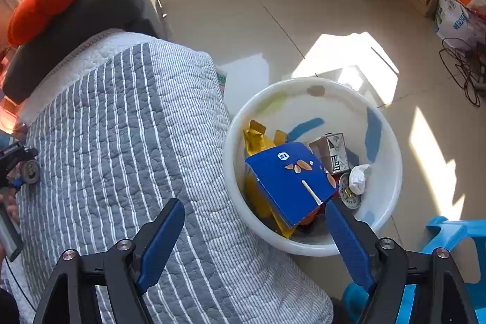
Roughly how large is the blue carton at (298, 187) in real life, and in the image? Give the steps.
Actual span ≈ 7.1 cm
Endpoints: (269, 148), (314, 209)
Span in the image = sqrt((314 - 269)^2 + (209 - 148)^2) = 76 px
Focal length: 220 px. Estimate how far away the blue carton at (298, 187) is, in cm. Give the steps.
Distance = focal length * actual span / span in the image = 220 * 7.1 / 76 = 20.6 cm
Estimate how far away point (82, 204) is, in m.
0.232
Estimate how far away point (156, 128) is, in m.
0.268
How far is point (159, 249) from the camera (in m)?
0.075
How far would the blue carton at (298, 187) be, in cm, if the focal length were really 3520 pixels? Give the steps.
Distance = focal length * actual span / span in the image = 3520 * 7.1 / 76 = 328.8 cm
